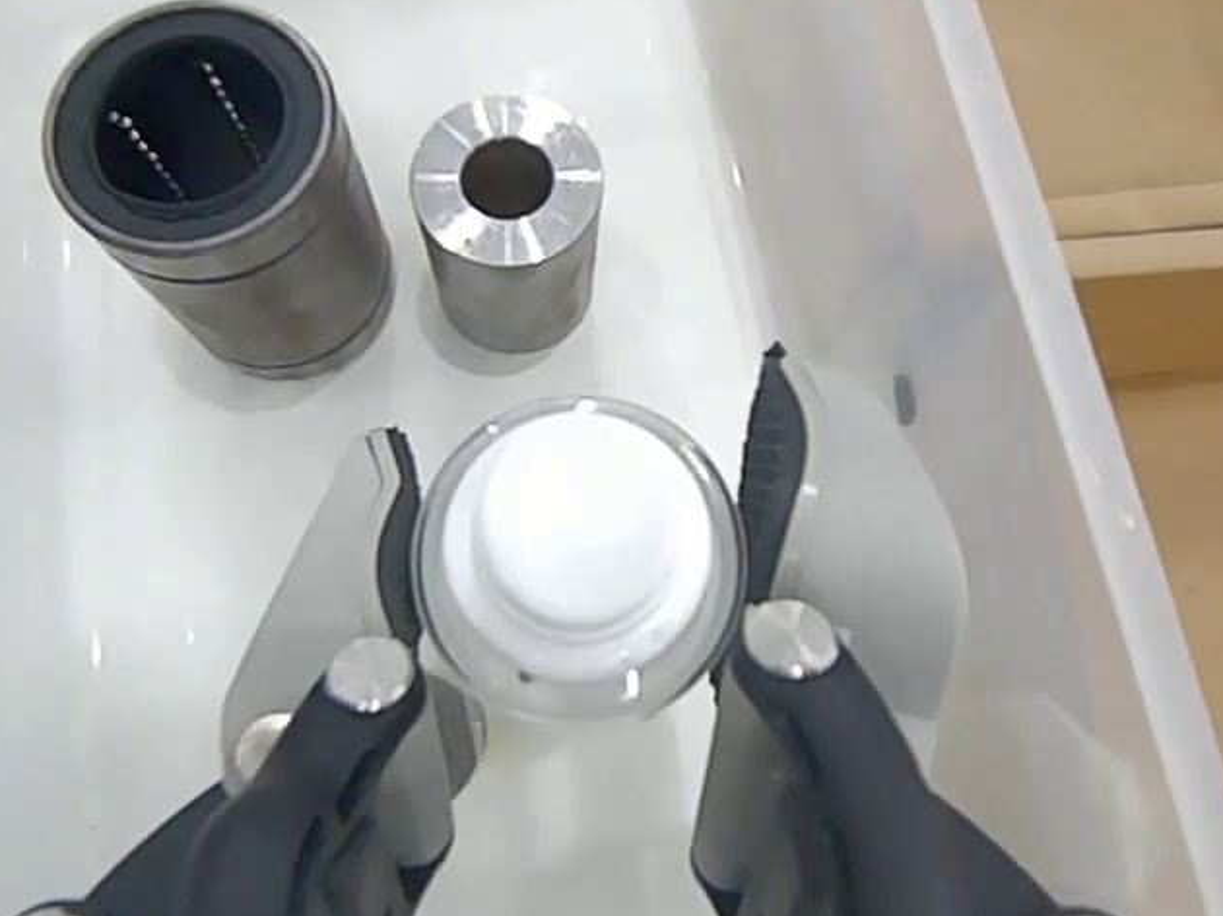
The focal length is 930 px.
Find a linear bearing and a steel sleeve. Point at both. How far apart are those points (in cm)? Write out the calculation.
Linear bearing: at (218, 216), depth: about 16.0 cm
Steel sleeve: at (507, 226), depth: about 18.3 cm
Gap in the image plane: about 4.7 cm
Depth gap = 18.3 - 16.0 = 2.3 cm
Distance = sqrt(gap in the image plane^2 + depth gap^2) = sqrt(4.7^2 + 2.3^2) = 5.2 cm
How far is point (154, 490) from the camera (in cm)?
21.6
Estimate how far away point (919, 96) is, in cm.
15.3
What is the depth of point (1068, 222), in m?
0.170
